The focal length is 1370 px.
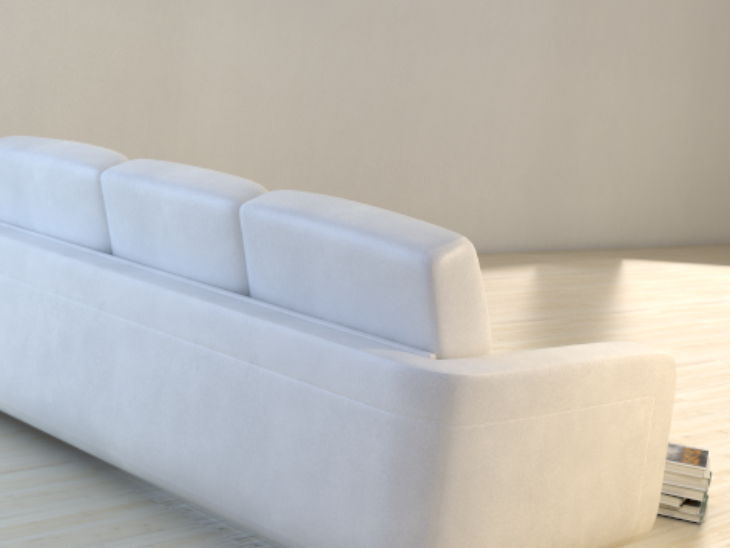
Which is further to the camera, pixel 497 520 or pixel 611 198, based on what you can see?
pixel 611 198

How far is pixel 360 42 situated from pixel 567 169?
2.40 metres

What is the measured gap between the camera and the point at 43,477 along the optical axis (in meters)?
3.64

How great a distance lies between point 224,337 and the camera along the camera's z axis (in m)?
3.29

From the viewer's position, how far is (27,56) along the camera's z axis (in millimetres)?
6336

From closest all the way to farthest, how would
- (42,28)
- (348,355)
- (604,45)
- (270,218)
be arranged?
(348,355), (270,218), (42,28), (604,45)

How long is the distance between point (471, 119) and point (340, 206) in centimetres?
576

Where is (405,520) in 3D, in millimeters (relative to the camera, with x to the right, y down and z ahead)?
(83, 520, 2935)

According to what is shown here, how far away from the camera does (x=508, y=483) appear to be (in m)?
3.04

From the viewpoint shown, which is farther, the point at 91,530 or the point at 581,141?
the point at 581,141

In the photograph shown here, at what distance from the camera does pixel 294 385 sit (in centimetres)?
313

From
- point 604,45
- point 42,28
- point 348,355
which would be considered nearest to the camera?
point 348,355

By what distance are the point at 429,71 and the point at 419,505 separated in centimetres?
583

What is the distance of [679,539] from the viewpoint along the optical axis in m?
3.82

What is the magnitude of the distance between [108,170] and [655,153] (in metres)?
7.50

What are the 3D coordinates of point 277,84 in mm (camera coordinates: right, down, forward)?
(-489, -1056, 7548)

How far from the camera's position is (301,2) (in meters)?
7.56

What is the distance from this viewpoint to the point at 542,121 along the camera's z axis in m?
9.44

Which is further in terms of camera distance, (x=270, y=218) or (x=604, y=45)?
(x=604, y=45)

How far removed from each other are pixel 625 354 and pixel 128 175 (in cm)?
138

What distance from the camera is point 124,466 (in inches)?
142

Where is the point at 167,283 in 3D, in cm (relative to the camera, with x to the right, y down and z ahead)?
(-50, 2, 348)

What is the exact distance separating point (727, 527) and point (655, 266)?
5804 millimetres
